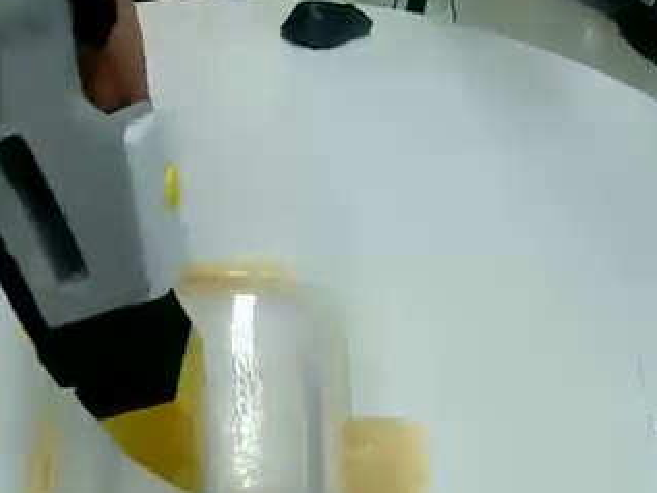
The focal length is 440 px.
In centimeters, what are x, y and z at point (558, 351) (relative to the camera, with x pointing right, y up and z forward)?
(15.5, -6.2, 25.6)

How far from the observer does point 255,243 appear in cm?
26.4

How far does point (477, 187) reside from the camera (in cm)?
32.5

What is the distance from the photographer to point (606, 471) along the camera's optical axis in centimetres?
21.4

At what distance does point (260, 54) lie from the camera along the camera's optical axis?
38.9 centimetres

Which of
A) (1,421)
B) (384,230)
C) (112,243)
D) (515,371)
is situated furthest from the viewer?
(384,230)

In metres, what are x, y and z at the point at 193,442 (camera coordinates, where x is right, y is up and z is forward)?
(-0.028, -0.041, 0.083)

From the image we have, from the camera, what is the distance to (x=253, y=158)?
305 millimetres

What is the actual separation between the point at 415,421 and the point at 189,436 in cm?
16.4

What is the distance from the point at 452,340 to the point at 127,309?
0.214 m

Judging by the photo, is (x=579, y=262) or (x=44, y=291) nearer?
(x=44, y=291)

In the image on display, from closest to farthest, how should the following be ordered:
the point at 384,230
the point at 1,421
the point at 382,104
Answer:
the point at 1,421 → the point at 384,230 → the point at 382,104

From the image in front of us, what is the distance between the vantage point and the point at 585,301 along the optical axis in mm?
284

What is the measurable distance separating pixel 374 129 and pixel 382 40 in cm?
16.4

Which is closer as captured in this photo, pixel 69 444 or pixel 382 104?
pixel 69 444

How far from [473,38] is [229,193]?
403 mm

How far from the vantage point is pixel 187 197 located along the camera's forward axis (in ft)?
0.907

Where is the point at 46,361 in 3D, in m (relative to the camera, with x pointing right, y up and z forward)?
(-0.053, -0.020, 0.068)

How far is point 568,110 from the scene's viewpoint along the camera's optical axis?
43.8 cm

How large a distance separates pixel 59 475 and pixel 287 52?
39.3 centimetres

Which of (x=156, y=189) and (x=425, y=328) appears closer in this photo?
(x=156, y=189)

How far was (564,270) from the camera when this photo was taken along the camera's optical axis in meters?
0.296

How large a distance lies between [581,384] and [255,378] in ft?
0.692
